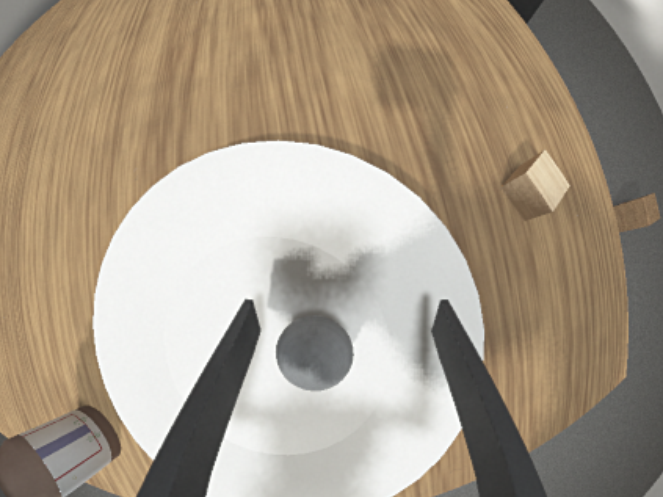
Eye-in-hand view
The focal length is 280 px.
the block at (536,187) range from camera: 0.138 metres
nearer the camera, point (461,77) or the ball at (314,353): the ball at (314,353)
point (442,119) depth: 0.174 metres
d(the block at (536,187), the plate at (292,267)): 0.161 metres
measured depth of the plate at (292,267): 0.159 metres
point (489,152) distance from lens: 0.172 metres
point (530,39) z-depth: 0.189 metres
